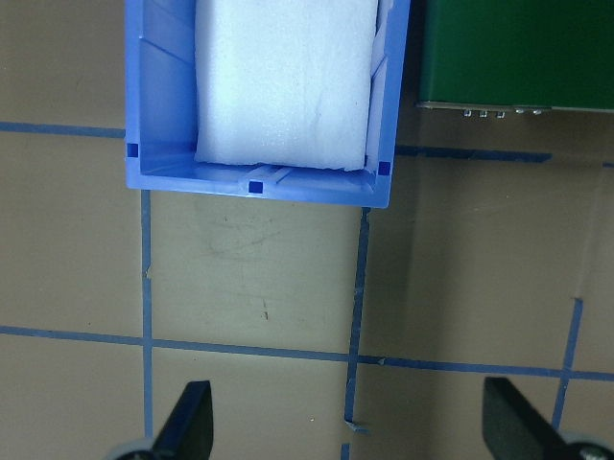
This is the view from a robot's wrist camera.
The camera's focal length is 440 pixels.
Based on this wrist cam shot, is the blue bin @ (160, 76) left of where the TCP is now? Yes
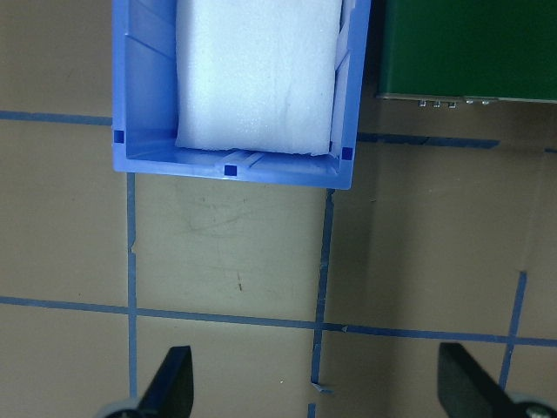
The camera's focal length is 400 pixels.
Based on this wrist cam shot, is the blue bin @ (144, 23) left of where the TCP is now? Yes
